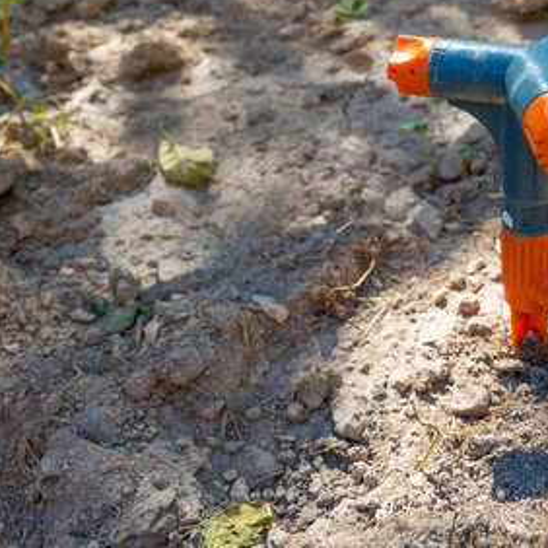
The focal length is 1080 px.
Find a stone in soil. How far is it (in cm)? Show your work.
Position in the image: (150, 59)
Edge pixels: (119, 70), (179, 49)
Apparent size = √((179 − 119)² + (70 − 49)²) = 64 px
Physical size ≈ 4.7 cm
Depth = focal length × physical size ÷ apparent size = 1080 × 4.7 ÷ 64 = 79.3 cm
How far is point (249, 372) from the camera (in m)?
0.586
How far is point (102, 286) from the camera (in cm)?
63.6
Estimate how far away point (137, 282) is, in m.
0.636
